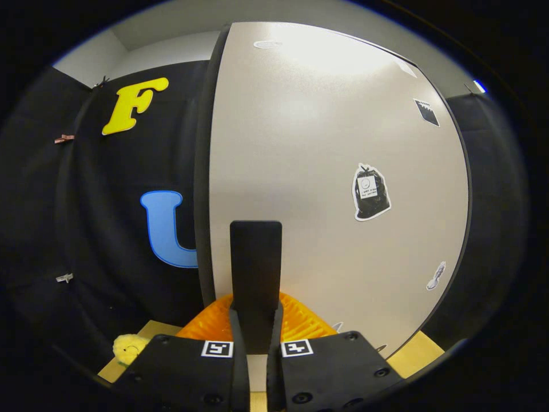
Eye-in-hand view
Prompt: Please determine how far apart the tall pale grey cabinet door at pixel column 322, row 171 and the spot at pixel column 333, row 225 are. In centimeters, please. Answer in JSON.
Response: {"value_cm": 5.1}

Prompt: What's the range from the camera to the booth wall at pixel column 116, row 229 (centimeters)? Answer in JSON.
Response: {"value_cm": 49.4}

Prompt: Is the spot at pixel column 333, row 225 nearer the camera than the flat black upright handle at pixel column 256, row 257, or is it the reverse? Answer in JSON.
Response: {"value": "flat black upright handle at pixel column 256, row 257"}

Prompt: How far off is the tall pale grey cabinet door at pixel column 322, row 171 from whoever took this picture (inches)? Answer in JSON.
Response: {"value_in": 5.9}

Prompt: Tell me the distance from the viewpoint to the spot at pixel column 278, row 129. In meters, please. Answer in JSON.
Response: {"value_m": 0.145}

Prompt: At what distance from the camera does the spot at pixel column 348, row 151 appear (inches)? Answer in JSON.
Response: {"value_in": 5.9}

